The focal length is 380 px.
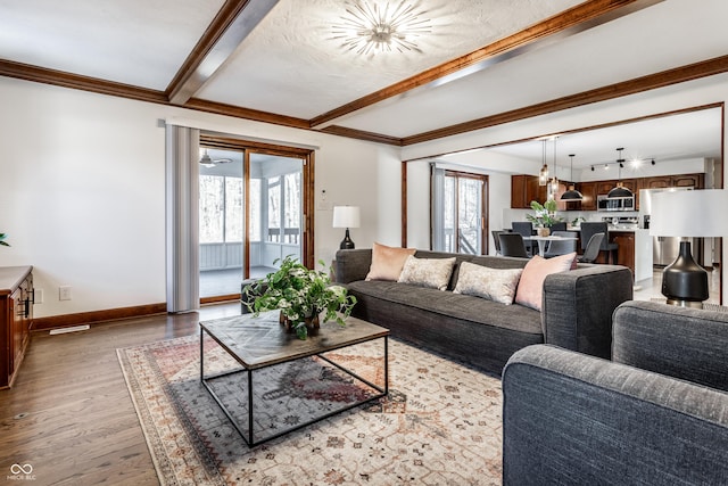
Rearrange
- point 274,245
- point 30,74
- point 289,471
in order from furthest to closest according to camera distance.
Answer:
1. point 274,245
2. point 30,74
3. point 289,471

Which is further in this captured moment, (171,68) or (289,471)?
(171,68)

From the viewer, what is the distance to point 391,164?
6.37m

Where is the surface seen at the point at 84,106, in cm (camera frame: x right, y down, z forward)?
(-277, -136, 376)

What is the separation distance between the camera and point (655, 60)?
3314mm

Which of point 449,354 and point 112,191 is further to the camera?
point 112,191

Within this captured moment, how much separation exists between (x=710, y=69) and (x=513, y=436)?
400cm

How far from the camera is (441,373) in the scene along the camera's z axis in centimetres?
255

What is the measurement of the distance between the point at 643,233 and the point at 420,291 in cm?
535

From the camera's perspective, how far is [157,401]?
2.18 metres

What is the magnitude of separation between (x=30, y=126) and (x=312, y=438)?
3.89 meters

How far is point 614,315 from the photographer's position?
1.30 metres

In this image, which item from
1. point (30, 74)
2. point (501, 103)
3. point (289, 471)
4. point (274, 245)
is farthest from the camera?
point (274, 245)

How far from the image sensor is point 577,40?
2975 millimetres

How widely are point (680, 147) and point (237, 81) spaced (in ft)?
26.4

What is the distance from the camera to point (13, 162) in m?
3.45

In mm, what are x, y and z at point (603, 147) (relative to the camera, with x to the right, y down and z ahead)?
(4515, -1802, 7145)

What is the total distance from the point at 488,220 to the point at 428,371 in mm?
6390

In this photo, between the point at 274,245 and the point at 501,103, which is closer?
the point at 501,103

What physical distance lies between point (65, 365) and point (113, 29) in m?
2.47

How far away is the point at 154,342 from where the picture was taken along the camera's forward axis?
3240 mm

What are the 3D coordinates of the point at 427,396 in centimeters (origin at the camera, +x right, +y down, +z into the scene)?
(37, 90, 222)

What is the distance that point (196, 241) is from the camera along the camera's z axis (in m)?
4.33
